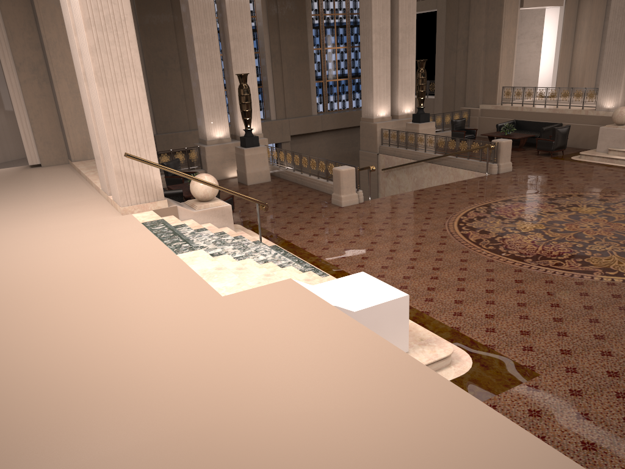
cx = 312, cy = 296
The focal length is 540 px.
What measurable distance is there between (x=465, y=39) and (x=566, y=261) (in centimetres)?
1468

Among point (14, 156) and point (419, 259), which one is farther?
point (14, 156)

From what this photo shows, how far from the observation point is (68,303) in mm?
5398

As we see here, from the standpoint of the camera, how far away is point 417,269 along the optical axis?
324 inches

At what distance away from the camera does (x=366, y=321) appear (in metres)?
5.28

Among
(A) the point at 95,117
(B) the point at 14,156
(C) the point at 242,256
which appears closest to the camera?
(C) the point at 242,256

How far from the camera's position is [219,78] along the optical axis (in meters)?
14.9

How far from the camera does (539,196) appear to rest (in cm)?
1174

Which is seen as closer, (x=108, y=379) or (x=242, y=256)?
(x=108, y=379)

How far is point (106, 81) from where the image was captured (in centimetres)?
780

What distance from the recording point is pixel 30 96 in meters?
12.8

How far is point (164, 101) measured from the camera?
2068cm

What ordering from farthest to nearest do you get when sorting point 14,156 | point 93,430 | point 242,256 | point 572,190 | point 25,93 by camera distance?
point 14,156
point 25,93
point 572,190
point 242,256
point 93,430

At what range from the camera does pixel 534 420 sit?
4.79 metres

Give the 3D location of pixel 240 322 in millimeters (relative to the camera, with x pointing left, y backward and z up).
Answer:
(635, -4764, -229)

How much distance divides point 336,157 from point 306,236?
16485 mm

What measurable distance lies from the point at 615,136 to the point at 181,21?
1541 centimetres

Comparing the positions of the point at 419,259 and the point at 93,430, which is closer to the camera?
the point at 93,430

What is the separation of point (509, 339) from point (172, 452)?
425cm

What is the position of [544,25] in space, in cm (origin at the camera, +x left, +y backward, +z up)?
(-905, -2102, 1056)

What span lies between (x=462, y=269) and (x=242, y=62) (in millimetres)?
10155

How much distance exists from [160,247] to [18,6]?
921cm

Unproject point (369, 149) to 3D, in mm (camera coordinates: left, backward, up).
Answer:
(-1940, -18278, 4992)
